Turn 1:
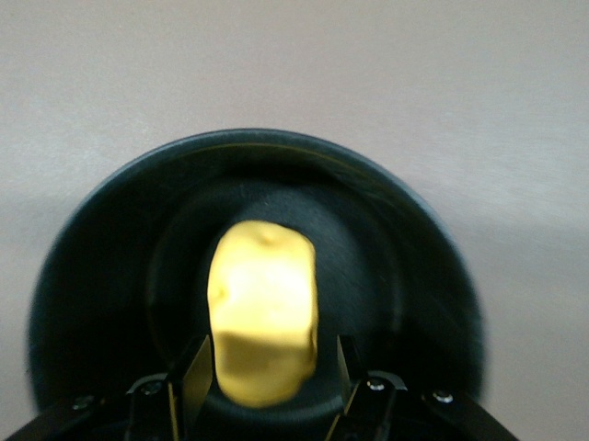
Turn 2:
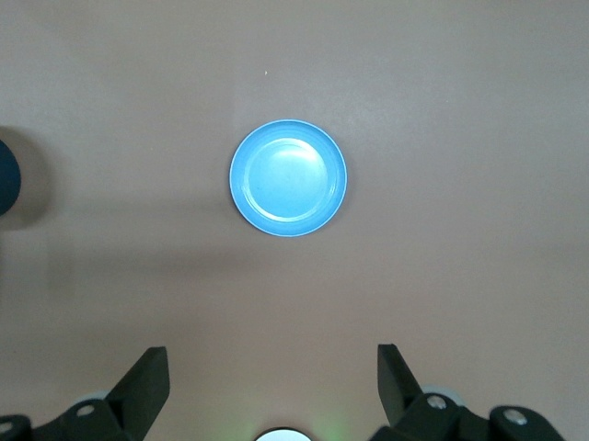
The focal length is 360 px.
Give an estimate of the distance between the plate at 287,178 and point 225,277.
214 mm
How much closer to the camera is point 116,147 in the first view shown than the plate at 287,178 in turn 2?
395 mm
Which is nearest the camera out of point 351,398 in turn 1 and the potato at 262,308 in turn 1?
Point 351,398 in turn 1
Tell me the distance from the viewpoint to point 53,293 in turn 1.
137 mm
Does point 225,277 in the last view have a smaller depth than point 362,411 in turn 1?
Nope
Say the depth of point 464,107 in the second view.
611 mm
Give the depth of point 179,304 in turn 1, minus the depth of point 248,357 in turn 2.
-462 mm
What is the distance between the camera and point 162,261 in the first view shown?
214 mm
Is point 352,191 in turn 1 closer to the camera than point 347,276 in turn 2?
Yep
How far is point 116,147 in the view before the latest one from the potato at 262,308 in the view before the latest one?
138 mm
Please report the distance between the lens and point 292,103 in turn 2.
596 mm
